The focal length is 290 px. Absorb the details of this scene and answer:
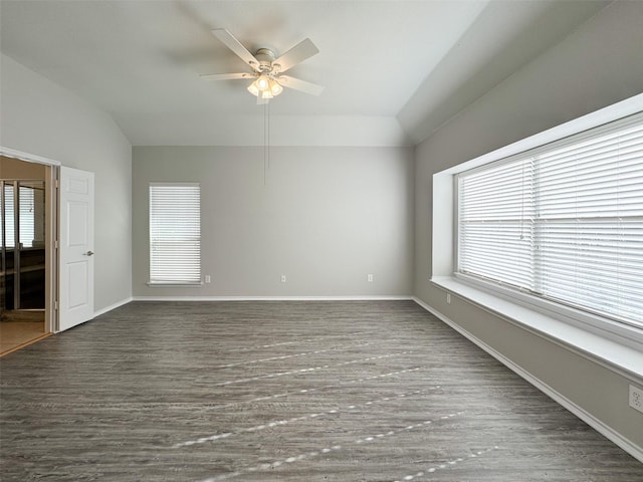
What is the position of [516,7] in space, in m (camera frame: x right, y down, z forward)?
(1.45, -1.73, 2.19)

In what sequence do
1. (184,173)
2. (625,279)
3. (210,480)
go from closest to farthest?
(210,480) < (625,279) < (184,173)

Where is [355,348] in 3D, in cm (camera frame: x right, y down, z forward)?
(38, 120, 329)

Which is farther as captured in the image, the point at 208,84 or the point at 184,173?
the point at 184,173

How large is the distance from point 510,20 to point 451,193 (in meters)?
2.57

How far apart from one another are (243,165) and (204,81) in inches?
71.1

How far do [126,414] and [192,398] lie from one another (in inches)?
17.1

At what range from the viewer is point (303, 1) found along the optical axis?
236 cm

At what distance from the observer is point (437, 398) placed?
233 cm

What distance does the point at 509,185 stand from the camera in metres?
3.33

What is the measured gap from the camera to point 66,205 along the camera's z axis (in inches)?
150

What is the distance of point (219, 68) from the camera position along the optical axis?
339 centimetres

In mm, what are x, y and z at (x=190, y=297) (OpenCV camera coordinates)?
(-2402, 1040, 5398)

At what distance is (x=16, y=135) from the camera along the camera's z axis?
10.5 ft

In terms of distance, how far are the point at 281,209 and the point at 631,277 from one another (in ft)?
14.8

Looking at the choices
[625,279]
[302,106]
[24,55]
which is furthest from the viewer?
[302,106]

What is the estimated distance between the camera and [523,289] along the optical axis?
309 centimetres

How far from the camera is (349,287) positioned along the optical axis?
17.9 ft

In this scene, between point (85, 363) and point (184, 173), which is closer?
point (85, 363)

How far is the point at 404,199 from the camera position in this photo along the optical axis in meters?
5.44

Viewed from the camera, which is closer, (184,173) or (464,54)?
(464,54)

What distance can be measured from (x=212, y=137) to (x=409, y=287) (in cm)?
448

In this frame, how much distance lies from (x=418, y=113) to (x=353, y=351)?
3.46 metres
